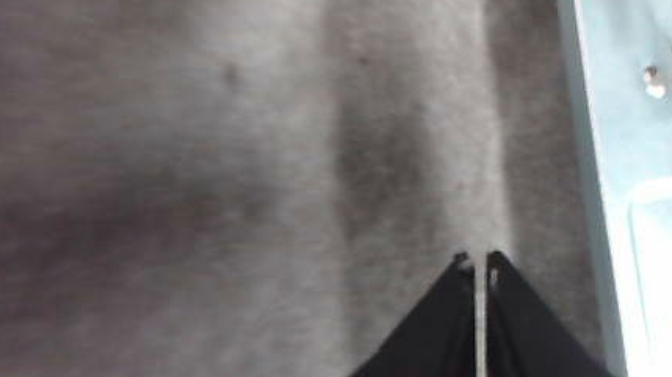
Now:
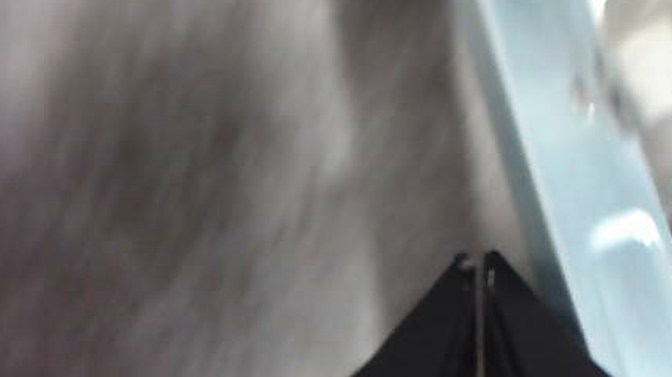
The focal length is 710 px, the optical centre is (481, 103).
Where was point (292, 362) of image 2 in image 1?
hidden
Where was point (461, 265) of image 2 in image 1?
on the gripper
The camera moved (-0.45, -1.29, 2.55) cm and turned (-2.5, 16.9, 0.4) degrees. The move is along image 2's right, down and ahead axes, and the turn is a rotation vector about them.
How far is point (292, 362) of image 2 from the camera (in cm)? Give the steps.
Same point in image 1: hidden, so can't triangulate
Depth ≈ 13.9 cm
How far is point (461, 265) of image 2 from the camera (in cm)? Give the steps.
Same point in image 1: it moves with the camera, so can't triangulate
Depth ≈ 11.6 cm
